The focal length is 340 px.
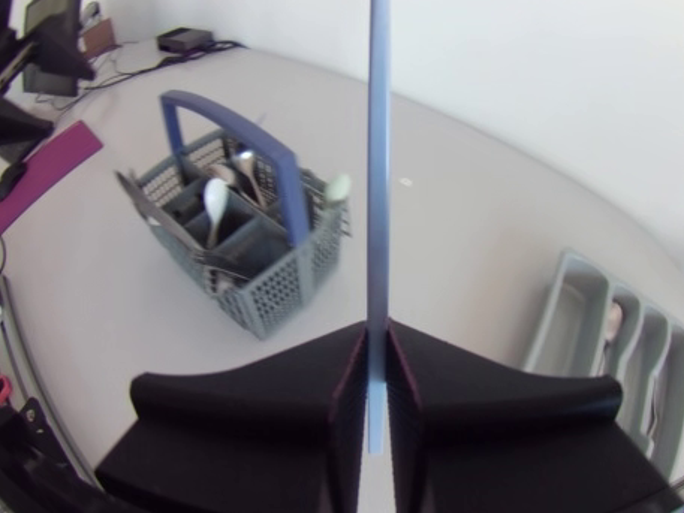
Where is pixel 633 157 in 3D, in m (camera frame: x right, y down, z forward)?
(0.568, -0.190, 0.465)

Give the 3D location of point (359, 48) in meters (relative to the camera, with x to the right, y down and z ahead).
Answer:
(0.031, -0.501, 0.713)

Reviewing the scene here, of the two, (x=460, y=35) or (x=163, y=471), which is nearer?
(x=163, y=471)

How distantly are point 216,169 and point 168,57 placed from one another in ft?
2.814

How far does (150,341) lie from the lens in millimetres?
357

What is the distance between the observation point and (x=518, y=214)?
50.7 centimetres

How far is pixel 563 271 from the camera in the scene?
36.9 cm

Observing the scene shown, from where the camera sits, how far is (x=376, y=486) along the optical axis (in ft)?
0.910

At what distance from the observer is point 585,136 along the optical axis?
1.691 feet

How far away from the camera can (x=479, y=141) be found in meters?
0.633

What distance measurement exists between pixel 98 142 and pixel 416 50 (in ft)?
2.462

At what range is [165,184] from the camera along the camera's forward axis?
1.357 feet

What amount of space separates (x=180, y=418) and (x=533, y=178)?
68.1 cm

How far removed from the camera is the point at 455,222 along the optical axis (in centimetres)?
49.0

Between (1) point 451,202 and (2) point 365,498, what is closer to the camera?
(2) point 365,498

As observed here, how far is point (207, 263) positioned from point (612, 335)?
1.651 ft

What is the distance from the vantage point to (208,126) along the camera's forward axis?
2.049 feet

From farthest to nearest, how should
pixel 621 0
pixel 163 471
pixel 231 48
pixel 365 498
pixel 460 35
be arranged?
pixel 231 48 > pixel 460 35 > pixel 621 0 > pixel 365 498 > pixel 163 471

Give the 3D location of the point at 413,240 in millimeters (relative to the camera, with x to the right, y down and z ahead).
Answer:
(100, -23, 466)

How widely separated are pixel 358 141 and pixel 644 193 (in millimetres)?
608

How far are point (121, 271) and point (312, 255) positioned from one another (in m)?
0.293

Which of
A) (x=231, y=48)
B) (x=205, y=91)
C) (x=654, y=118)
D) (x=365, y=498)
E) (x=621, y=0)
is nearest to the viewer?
(x=365, y=498)

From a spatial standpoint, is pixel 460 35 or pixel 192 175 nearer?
pixel 192 175
